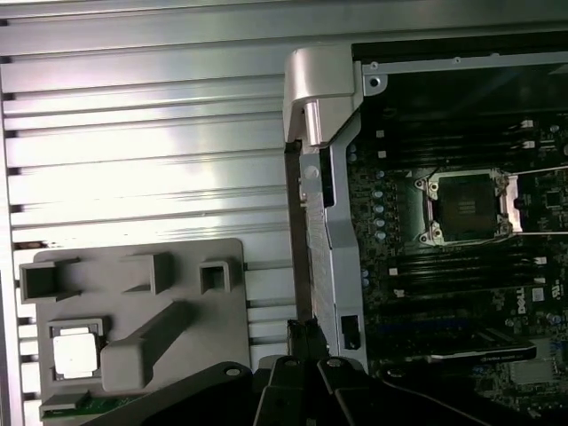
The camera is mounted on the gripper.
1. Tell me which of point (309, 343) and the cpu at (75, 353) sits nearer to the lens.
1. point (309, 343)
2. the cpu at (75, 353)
1
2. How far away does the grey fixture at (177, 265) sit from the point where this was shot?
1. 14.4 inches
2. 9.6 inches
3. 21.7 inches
1
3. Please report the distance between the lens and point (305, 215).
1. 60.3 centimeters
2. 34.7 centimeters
2
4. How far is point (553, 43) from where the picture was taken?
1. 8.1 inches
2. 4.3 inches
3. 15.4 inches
1
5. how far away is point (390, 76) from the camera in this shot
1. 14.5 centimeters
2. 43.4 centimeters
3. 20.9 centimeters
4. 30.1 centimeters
3
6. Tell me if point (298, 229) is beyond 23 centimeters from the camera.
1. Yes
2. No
1
